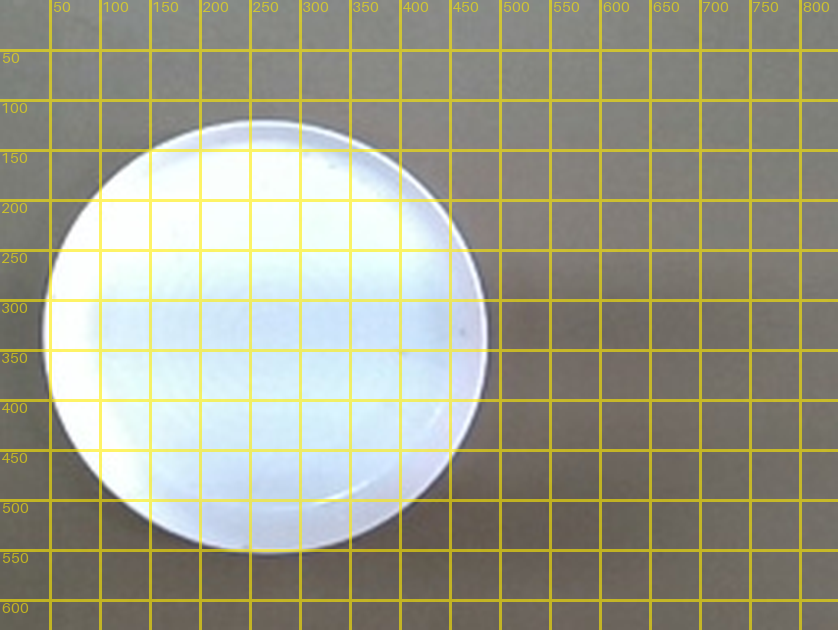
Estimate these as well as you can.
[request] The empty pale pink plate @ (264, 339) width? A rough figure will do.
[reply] 7 inches
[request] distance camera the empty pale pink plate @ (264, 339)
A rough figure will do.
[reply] 21 inches
